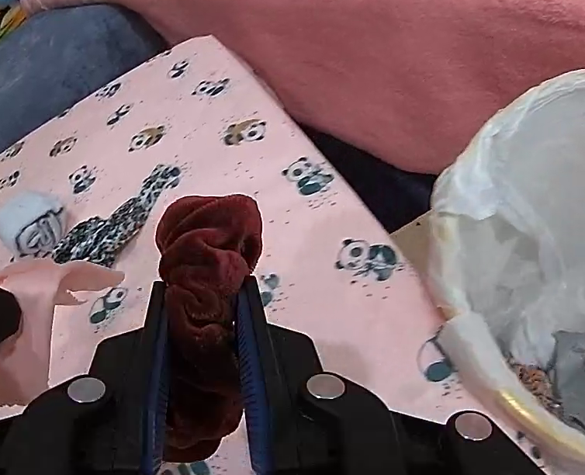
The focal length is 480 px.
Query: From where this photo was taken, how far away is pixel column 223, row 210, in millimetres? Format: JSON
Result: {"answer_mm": 122}
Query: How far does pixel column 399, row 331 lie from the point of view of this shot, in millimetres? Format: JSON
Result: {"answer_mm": 236}
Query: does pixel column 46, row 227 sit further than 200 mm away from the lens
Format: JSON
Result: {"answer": true}
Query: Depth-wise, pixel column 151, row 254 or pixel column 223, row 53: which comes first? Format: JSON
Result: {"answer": "pixel column 151, row 254"}
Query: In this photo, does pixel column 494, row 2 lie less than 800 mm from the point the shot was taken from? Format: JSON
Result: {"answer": true}
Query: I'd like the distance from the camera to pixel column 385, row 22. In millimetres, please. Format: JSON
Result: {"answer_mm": 409}
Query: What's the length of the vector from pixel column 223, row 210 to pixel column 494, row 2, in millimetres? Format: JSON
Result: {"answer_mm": 324}
